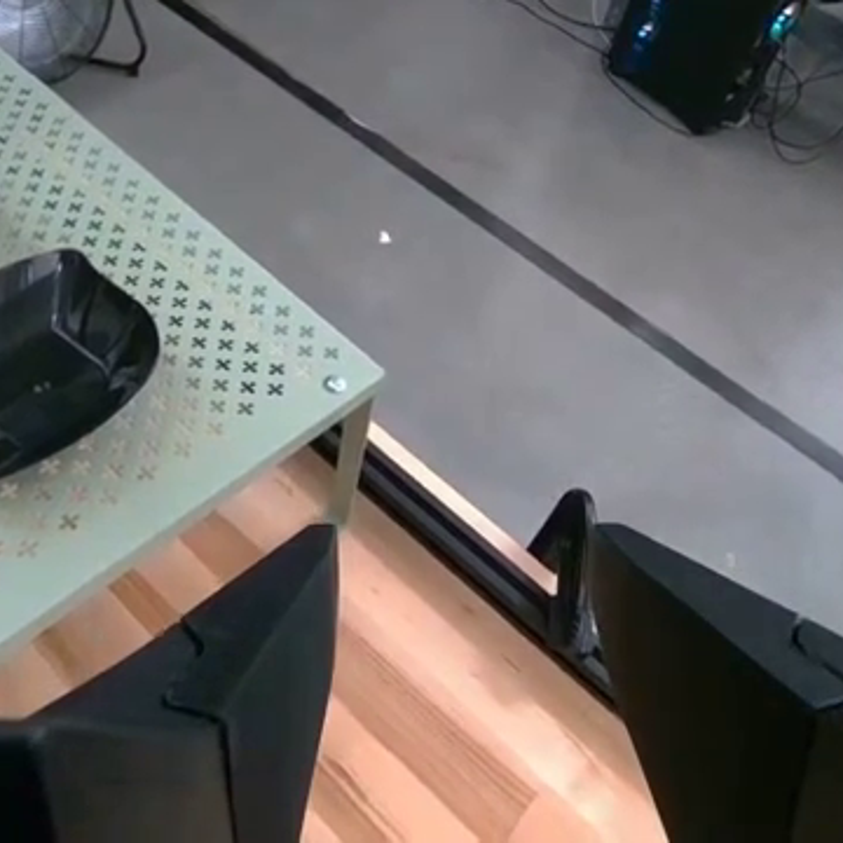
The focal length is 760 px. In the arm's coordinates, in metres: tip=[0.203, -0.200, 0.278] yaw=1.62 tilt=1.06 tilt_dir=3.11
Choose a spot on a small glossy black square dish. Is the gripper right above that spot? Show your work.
Small glossy black square dish: at (26, 354)
Where the gripper would land: (366, 812)
Offset right in the picture ≈ -0.141 m
Offset up in the picture ≈ 0.154 m
Picture right, in the arm's axes = (cos(yaw), sin(yaw)) = (cos(1.62), sin(1.62)) = (-0.049, 0.999)
Picture up, in the arm's axes = (-sin(yaw), cos(yaw)) = (-0.999, -0.049)
Move = offset right × picture right + offset up × picture up = -0.141 × (-0.049, 0.999) + 0.154 × (-0.999, -0.049) = (-0.147, -0.148) m
Goal = tip + move = (0.203, -0.200) + (-0.147, -0.148) = (0.056, -0.348) m
Distance to move = √((-0.147)² + (-0.148)²) = 0.209 m
Lined up (within 0.02 m)? 0.209 ≥ 0.02, so no
